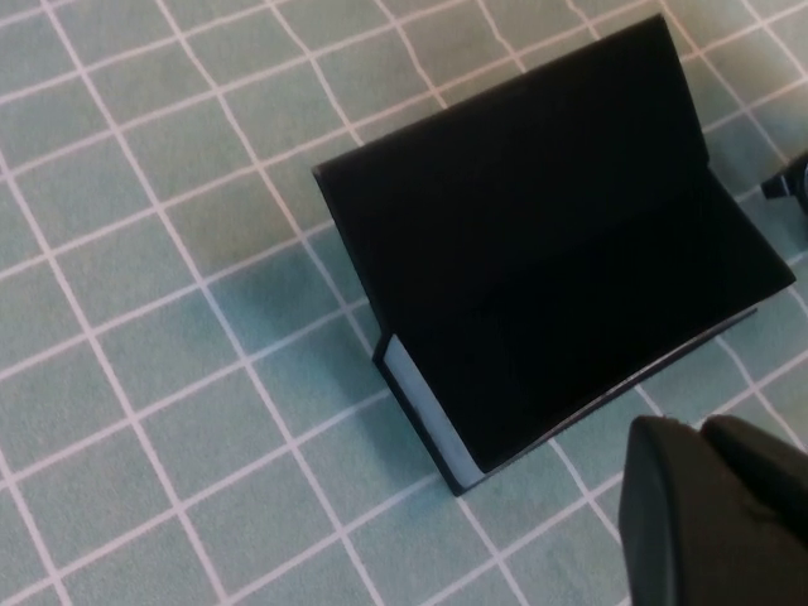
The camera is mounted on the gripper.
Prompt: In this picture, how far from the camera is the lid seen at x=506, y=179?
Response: 29.0 centimeters.

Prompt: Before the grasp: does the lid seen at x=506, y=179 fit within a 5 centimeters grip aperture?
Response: No.

